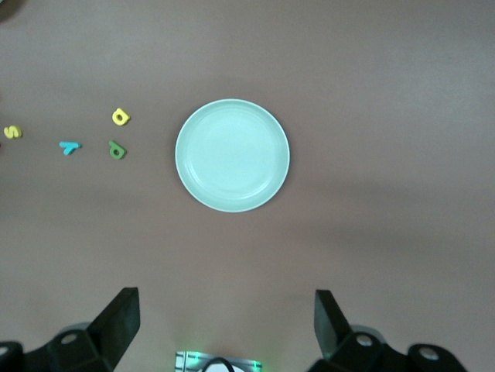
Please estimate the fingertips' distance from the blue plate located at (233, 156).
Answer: About 395 millimeters straight-line.
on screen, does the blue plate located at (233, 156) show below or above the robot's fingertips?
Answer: In the picture, the blue plate located at (233, 156) is above the robot's fingertips.
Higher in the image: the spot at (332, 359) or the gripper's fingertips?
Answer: In the image, the gripper's fingertips appear higher than the spot at (332, 359).
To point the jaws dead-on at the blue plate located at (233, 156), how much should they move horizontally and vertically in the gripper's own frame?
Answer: It's 15 millimeters to the left and 70 millimeters up in the gripper's frame.
